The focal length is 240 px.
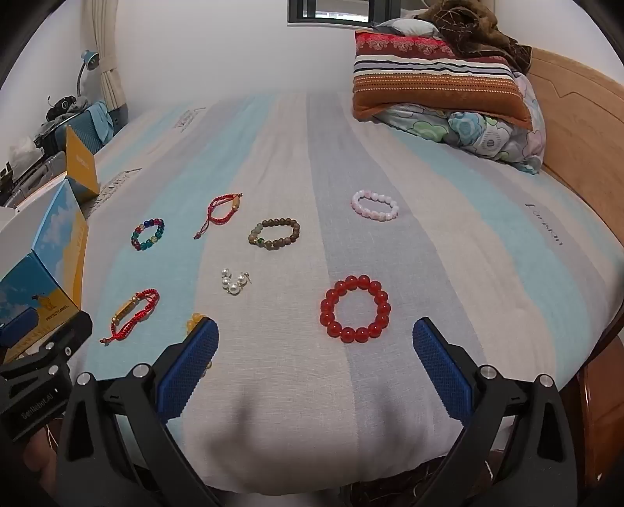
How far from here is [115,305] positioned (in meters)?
0.208

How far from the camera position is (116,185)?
1.445 ft

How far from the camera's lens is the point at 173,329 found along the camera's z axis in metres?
0.202

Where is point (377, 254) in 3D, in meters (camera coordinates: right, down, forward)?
(0.071, 0.000, 0.285)

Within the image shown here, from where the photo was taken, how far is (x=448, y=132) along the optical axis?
671 millimetres

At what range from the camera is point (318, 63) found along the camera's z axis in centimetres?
90.3

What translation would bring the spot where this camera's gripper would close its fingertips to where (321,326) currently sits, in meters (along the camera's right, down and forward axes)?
(0.002, 0.030, 0.088)

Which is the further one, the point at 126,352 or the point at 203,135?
the point at 203,135

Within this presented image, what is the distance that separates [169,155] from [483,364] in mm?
811

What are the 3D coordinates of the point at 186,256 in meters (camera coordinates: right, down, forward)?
(-0.164, 0.002, 0.267)

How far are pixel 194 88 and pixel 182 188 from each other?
95.8 centimetres

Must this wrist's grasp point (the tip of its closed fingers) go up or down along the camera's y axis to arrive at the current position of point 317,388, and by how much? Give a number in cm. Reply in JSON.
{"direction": "down", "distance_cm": 7.3}

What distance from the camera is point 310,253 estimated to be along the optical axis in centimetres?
28.0

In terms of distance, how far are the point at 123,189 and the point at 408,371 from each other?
0.642m

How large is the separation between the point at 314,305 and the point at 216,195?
262 mm

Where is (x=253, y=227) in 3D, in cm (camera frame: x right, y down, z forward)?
(-8.6, -3.6, 30.8)

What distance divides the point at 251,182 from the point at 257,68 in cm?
93.3

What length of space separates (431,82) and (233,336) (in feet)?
2.821

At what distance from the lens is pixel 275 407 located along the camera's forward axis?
6.38 inches

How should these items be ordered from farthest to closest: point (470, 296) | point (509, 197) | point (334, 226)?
point (509, 197) > point (334, 226) > point (470, 296)

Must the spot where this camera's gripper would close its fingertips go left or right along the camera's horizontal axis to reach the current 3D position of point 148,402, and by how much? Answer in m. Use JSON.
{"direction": "left", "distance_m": 0.052}

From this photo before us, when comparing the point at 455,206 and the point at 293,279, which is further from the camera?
the point at 455,206

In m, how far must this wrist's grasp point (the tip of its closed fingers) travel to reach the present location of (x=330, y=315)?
0.096

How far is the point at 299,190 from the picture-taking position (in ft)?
1.250

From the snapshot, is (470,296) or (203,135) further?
(203,135)

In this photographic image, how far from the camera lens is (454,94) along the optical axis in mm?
551

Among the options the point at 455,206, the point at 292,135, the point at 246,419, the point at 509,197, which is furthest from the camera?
the point at 292,135
